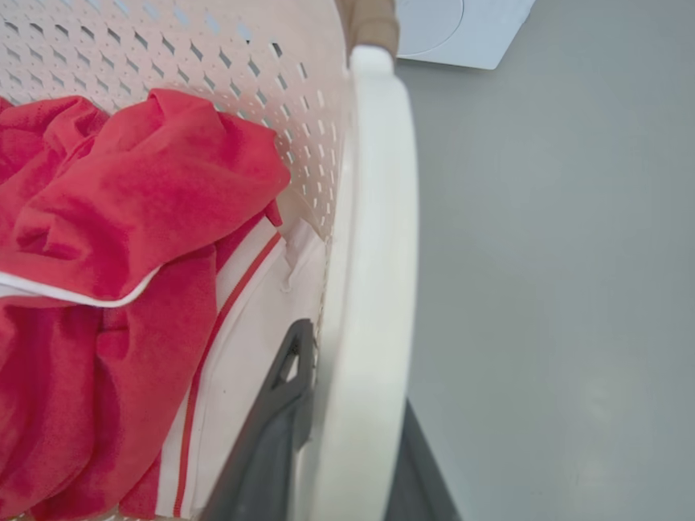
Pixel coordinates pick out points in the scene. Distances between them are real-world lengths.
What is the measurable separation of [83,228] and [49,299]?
28mm

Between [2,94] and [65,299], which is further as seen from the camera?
[2,94]

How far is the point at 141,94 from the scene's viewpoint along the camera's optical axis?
0.189 metres

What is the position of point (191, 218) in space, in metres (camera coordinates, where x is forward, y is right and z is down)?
(0.146, -0.059, -0.016)

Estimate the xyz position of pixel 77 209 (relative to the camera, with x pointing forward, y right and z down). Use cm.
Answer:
(13.7, -9.8, -1.9)

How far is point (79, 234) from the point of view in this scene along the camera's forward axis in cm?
13.6

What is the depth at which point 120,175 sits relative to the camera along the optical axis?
0.137 meters

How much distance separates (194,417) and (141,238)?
81 millimetres

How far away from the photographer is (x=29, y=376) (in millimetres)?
134

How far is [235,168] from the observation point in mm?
166

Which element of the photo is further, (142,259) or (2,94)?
(2,94)

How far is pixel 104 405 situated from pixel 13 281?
60mm

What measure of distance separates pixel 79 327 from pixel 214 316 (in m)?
0.050

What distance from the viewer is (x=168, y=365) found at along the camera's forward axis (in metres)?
0.152

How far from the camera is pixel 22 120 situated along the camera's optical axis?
0.197 metres

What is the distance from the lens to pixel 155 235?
0.139m

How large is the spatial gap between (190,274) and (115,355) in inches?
1.63

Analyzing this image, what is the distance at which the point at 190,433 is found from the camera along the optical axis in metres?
0.165

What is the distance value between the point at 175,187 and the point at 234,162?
32mm

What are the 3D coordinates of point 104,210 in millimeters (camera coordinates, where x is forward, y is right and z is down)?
(136, -87, -18)
